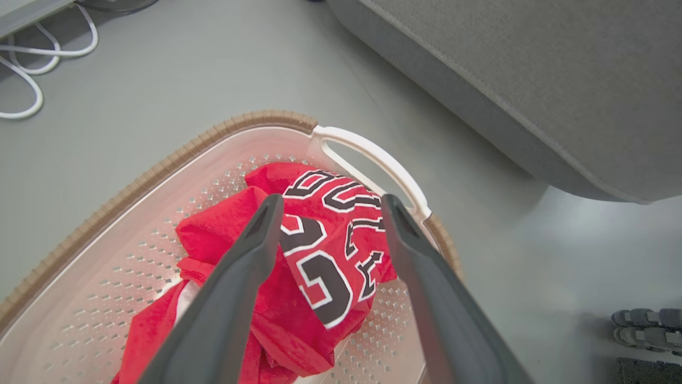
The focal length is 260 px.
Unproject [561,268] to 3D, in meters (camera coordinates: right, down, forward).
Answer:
(0.321, 0.122, 0.364)

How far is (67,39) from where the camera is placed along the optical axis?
386 mm

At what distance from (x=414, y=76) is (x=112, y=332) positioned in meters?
0.45

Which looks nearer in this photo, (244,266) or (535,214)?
(244,266)

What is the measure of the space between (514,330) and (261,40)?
0.57m

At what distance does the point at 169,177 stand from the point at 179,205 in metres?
0.04

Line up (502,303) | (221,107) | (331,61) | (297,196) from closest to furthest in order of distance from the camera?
(297,196), (502,303), (221,107), (331,61)

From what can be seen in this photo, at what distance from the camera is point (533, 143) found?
0.31 meters

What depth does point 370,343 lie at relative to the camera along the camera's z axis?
0.744 feet

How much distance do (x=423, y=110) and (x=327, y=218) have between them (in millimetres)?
332

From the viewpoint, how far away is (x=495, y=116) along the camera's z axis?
318mm

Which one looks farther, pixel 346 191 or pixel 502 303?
pixel 502 303

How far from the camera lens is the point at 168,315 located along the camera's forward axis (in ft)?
0.66

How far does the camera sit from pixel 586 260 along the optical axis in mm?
373

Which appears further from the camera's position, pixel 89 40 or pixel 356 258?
pixel 89 40

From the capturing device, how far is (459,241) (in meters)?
0.36

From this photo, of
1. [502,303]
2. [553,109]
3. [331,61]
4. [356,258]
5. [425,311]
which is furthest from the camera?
[331,61]

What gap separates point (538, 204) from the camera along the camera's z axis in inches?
15.67

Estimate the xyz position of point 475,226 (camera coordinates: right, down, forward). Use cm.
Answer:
(19.4, 6.2, 37.0)

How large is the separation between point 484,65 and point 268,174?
25.8 centimetres

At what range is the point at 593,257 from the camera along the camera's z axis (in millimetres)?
377

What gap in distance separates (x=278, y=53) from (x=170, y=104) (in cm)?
19.0

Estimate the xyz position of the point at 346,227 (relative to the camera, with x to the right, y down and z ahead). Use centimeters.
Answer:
(0.5, 2.8, 16.9)
